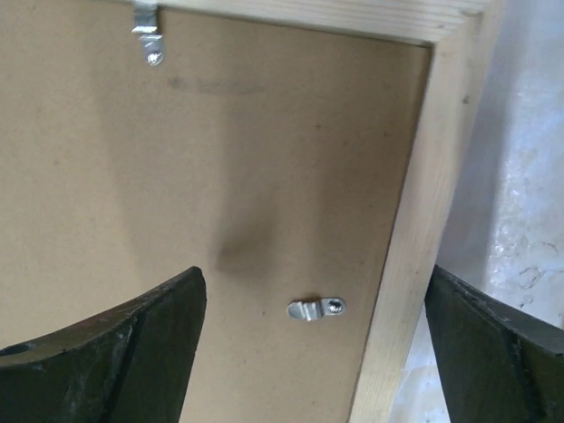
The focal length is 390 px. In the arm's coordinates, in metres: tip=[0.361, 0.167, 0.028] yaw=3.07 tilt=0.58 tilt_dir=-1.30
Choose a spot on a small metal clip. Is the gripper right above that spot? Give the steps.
Small metal clip: pixel (309, 310)
Spot straight below the gripper: (317, 268)
Gap right in the picture ≈ -0.004 m
Gap up in the picture ≈ -0.019 m
Picture right, in the arm's axes = (cos(yaw), sin(yaw)) = (cos(3.07), sin(3.07)) = (-0.997, 0.072)
Picture up, in the arm's axes = (-sin(yaw), cos(yaw)) = (-0.072, -0.997)
Move = gap right * picture right + gap up * picture up = -0.004 * (-0.997, 0.072) + (-0.019) * (-0.072, -0.997) = (0.005, 0.019) m
Goal = tip + move = (0.361, 0.167) + (0.005, 0.019) = (0.366, 0.186) m
Length of the move = sqrt(0.005^2 + 0.019^2) = 0.01965 m
Lined up (within 0.02 m)? 0.01965 < 0.02, so yes
